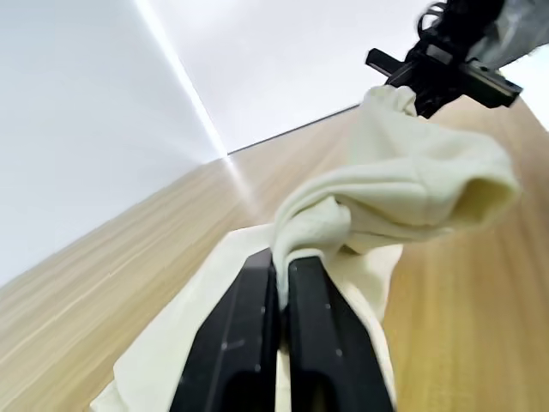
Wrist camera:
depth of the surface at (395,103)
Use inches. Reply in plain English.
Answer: Measured from the camera, the surface at (395,103) is 7.4 inches away.
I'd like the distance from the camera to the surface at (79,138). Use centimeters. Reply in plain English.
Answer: Seen from the camera, the surface at (79,138) lies at a depth of 63.0 centimeters.
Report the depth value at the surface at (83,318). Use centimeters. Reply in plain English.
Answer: The surface at (83,318) lies at roughly 31.4 centimeters from the camera.
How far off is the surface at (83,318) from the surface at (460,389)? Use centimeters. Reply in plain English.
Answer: The estimated distance from the surface at (83,318) to the surface at (460,389) is 37.7 centimeters.
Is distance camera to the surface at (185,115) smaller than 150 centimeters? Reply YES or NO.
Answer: YES
